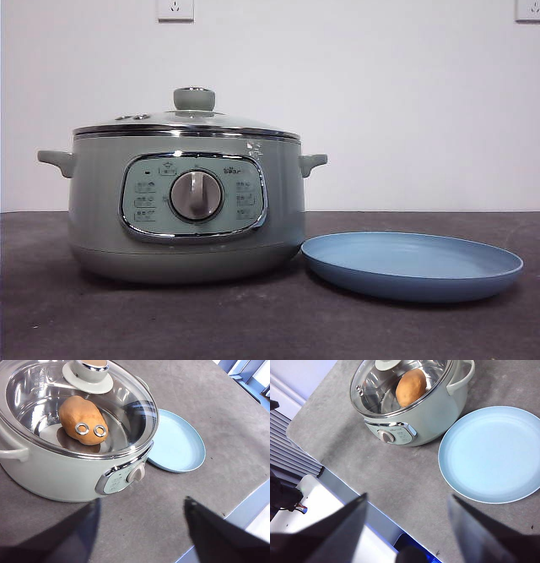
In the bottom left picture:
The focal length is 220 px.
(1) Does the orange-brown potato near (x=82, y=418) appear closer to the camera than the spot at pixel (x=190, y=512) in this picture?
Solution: nope
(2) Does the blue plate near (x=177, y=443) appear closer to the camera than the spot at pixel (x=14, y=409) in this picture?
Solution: nope
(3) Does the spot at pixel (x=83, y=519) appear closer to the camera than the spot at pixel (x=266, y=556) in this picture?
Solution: nope
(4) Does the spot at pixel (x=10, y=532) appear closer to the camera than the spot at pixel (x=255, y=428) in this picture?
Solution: yep
